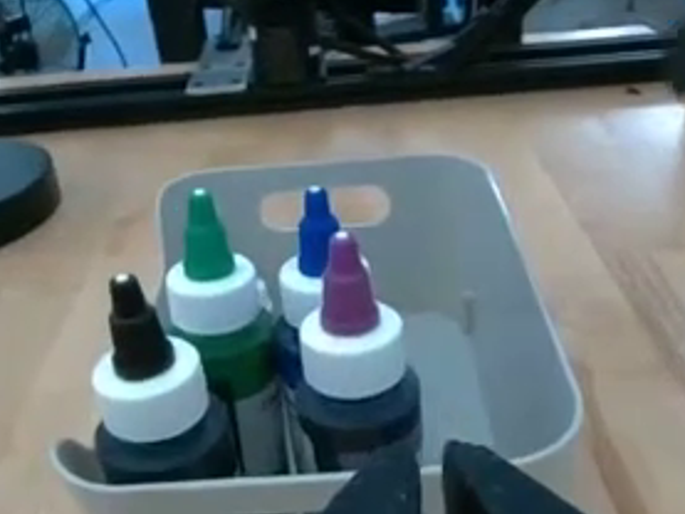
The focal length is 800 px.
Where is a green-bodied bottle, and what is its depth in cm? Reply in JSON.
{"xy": [223, 320], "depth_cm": 24.2}
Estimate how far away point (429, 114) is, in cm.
65.8
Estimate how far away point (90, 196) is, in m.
0.563
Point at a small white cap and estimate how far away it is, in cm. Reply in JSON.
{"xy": [152, 411], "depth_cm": 20.1}
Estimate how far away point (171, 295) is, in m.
0.241
